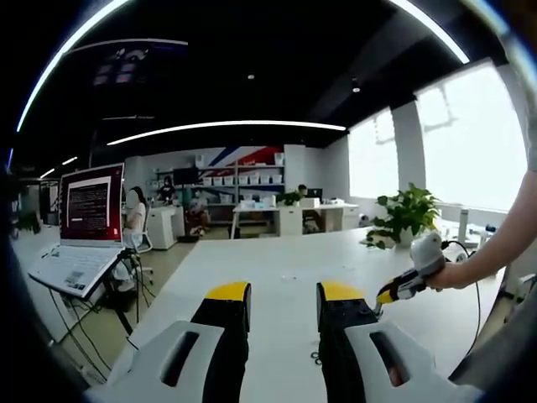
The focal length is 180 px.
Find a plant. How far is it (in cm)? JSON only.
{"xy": [289, 197], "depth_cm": 390.0}
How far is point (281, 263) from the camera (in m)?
0.757
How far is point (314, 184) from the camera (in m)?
5.853
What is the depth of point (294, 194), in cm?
383.9
